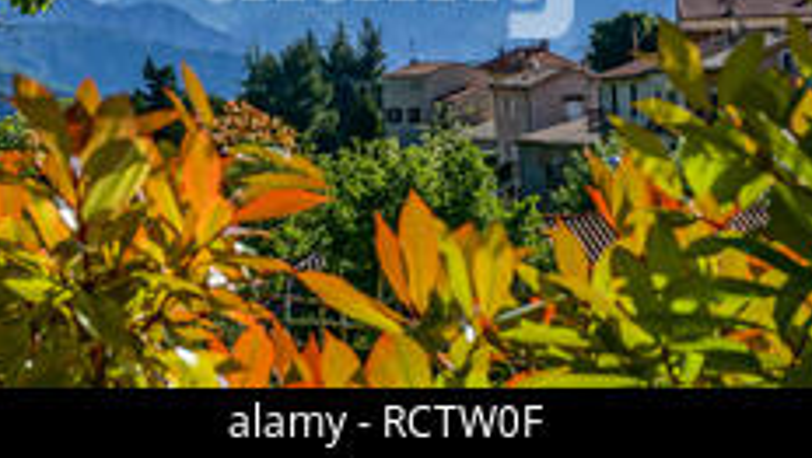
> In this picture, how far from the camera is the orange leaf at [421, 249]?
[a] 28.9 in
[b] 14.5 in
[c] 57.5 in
c
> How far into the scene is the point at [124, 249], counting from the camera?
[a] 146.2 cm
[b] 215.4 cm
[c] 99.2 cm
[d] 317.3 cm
a
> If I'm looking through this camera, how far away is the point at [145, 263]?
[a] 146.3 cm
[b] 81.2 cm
a
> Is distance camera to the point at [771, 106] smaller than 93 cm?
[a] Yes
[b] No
b
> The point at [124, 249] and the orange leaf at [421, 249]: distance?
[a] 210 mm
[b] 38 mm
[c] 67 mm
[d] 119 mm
a
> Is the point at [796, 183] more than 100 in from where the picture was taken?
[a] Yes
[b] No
b
